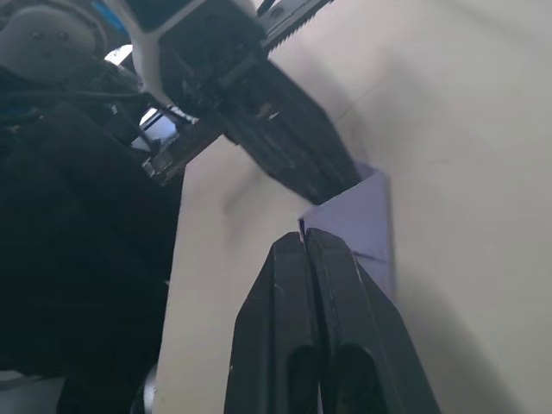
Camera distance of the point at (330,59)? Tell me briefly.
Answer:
I'd say 20.5 cm.
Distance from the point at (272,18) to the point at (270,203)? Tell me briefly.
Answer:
It comes to 8.2 cm.
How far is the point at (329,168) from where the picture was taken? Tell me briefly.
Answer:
Looks like 12.1 cm.
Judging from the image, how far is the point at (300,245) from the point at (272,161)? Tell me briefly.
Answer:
Estimated: 5.3 cm.
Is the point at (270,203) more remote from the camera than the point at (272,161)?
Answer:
Yes
